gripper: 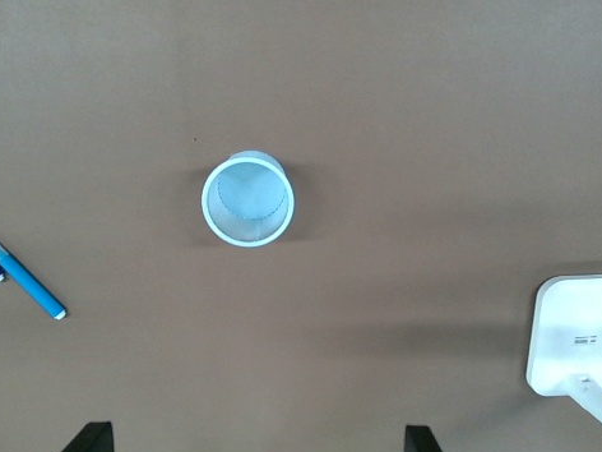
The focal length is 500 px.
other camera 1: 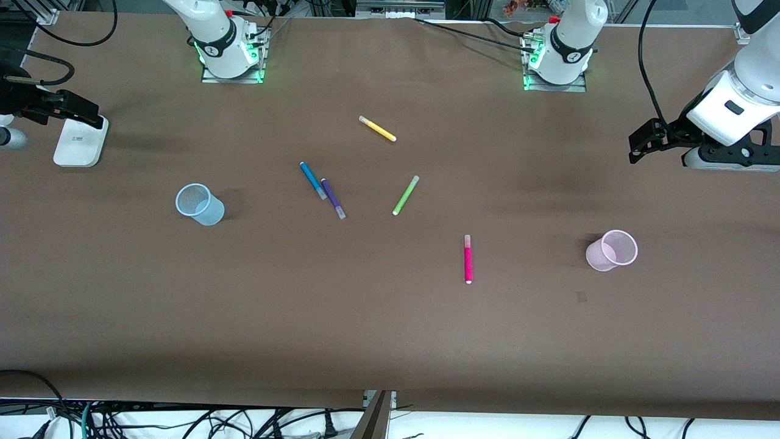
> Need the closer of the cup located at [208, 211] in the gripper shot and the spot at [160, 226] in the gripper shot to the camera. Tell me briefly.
That would be the cup located at [208, 211] in the gripper shot.
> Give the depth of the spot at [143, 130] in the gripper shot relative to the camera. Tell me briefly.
Approximately 55.9 cm.
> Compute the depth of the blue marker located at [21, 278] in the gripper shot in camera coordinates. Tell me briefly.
Roughly 58.7 cm.
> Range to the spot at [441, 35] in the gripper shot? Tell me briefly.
Approximately 54.7 cm.
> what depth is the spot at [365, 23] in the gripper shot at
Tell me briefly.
Close to 54.0 cm.
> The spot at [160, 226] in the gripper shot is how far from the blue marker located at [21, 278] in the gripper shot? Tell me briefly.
It comes to 18.1 cm.
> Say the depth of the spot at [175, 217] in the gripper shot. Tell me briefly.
Depth: 58.5 cm.
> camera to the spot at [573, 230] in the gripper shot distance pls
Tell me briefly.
It's about 60.8 cm away.
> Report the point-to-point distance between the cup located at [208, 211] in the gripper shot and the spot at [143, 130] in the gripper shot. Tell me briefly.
About 14.3 cm apart.
